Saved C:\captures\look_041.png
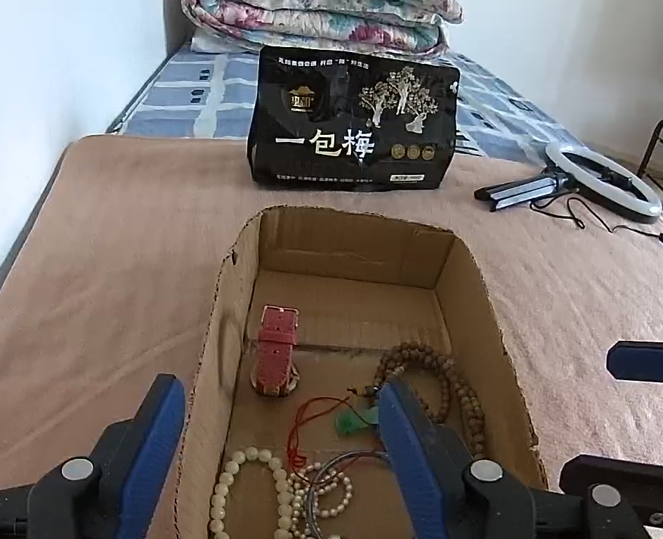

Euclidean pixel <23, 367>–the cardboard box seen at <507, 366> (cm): 31.7
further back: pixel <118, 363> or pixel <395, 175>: pixel <395, 175>
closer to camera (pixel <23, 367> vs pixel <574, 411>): pixel <23, 367>
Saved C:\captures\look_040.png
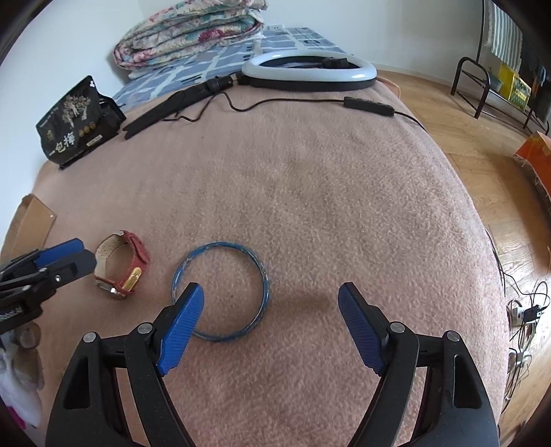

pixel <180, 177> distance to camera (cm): 19.8
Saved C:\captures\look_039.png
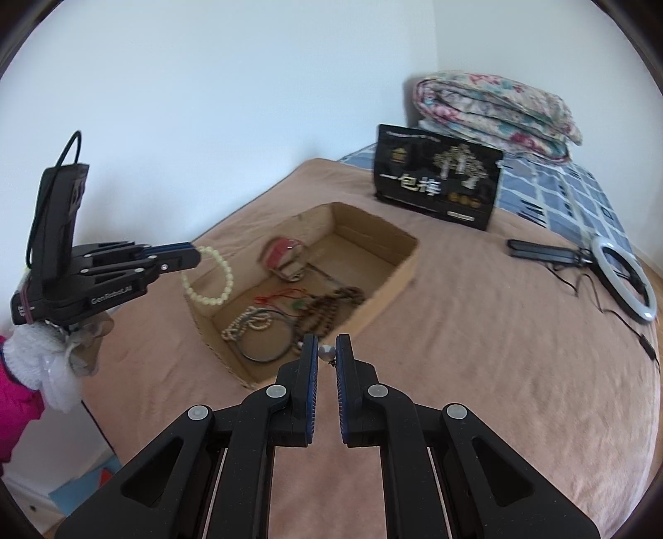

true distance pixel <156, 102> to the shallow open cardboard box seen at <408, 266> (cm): 47.4
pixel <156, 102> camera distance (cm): 28.4
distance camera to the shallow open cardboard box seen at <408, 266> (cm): 28.1
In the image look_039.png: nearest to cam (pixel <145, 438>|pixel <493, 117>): pixel <145, 438>
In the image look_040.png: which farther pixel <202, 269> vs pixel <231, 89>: pixel <231, 89>
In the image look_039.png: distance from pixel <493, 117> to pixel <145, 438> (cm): 130.7
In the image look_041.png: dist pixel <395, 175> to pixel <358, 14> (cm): 75.0
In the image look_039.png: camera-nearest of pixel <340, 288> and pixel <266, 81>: pixel <340, 288>
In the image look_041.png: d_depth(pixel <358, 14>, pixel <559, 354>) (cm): 65.4
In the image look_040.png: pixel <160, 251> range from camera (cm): 15.6
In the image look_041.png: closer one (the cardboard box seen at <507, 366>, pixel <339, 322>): cardboard box seen at <507, 366>
